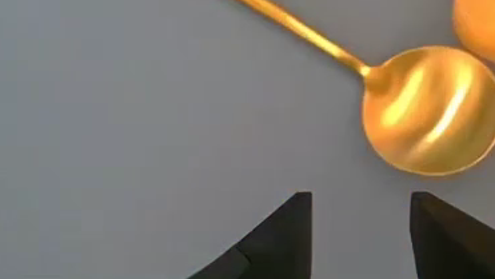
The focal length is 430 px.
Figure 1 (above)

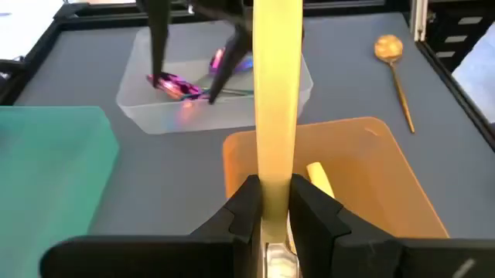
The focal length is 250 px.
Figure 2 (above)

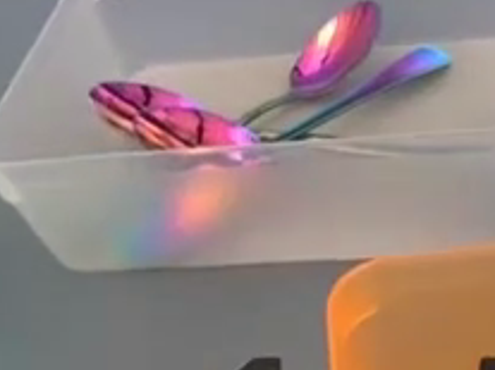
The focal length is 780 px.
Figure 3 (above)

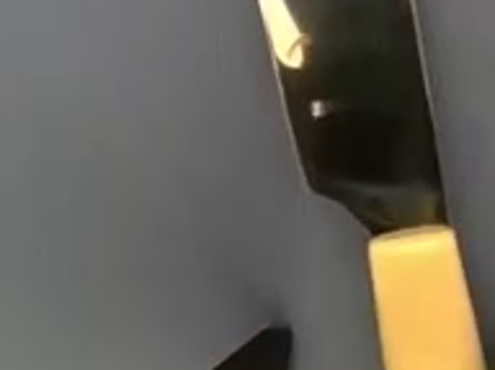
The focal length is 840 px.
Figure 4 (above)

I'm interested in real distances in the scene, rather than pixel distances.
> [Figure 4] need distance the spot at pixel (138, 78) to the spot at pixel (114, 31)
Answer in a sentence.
A string stretched from the spot at pixel (138, 78) to the spot at pixel (114, 31) would measure 0.6 centimeters.
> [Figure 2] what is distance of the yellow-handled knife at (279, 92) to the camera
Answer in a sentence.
Looking through the camera, the yellow-handled knife at (279, 92) is about 7.5 centimeters away.
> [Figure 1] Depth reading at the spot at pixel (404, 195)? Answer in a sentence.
From the lens, the spot at pixel (404, 195) is about 17.7 centimeters away.
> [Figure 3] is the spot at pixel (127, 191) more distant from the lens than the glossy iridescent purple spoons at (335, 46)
Nope
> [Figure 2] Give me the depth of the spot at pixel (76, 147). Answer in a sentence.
Along the camera's viewing axis, the spot at pixel (76, 147) is 35.4 centimeters out.
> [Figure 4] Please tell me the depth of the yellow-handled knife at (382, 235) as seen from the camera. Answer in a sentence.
From where the picture was taken, the yellow-handled knife at (382, 235) is about 10.6 centimeters away.
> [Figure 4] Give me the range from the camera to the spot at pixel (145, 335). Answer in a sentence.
The camera's distance to the spot at pixel (145, 335) comes out to 12.0 centimeters.
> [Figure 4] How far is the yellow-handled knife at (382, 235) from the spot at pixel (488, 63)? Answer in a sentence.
The real-world distance between the yellow-handled knife at (382, 235) and the spot at pixel (488, 63) is approximately 2.5 centimeters.
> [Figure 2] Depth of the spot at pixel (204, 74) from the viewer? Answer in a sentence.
The spot at pixel (204, 74) has a depth from the camera of 44.2 centimeters.
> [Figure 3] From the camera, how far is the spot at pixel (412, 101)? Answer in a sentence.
Seen from the camera, the spot at pixel (412, 101) lies at a depth of 39.9 centimeters.
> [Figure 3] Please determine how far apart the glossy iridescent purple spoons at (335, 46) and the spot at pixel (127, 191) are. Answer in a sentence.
Measured in 3D, the distance from the glossy iridescent purple spoons at (335, 46) to the spot at pixel (127, 191) is 15.7 centimeters.
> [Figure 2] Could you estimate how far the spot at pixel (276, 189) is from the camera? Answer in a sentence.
The range from the camera to the spot at pixel (276, 189) is 9.2 centimeters.
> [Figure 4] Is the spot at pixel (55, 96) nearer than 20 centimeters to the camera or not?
Yep
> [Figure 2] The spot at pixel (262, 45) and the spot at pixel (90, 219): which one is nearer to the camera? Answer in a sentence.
Of the spot at pixel (262, 45) and the spot at pixel (90, 219), the lower depth value goes to the spot at pixel (262, 45).
